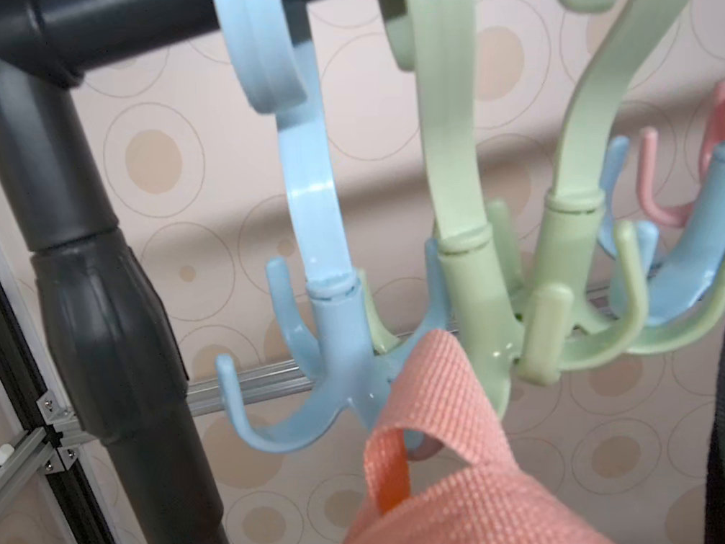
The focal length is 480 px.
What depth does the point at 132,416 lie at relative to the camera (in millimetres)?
123

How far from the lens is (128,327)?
0.386ft

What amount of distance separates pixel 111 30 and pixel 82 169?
0.100 ft

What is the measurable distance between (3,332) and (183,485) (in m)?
0.463

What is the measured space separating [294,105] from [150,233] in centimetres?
41.3

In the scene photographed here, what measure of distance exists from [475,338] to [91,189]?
114 mm

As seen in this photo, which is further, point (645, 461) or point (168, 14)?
point (645, 461)

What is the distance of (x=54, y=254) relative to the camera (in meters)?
0.109

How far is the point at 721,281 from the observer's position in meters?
0.157

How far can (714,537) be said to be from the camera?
154 millimetres

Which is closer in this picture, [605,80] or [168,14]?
[168,14]

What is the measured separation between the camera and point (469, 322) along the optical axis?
15.0 cm

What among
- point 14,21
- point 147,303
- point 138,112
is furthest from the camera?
point 138,112

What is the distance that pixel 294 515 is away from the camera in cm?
60.5

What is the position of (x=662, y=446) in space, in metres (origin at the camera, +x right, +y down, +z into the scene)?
(0.356, 0.202, 0.642)

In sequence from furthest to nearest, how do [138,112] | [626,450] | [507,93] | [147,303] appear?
[626,450], [507,93], [138,112], [147,303]

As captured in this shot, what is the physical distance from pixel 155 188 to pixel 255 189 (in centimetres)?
10.2

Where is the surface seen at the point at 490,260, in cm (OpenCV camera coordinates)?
(3.5, -0.2, 14.6)

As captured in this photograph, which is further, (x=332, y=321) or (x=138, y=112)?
(x=138, y=112)

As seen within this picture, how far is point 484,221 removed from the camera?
0.474ft

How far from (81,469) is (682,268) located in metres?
0.619

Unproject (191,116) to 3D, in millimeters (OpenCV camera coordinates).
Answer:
(-168, -141, 463)

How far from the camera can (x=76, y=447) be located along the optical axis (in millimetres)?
524
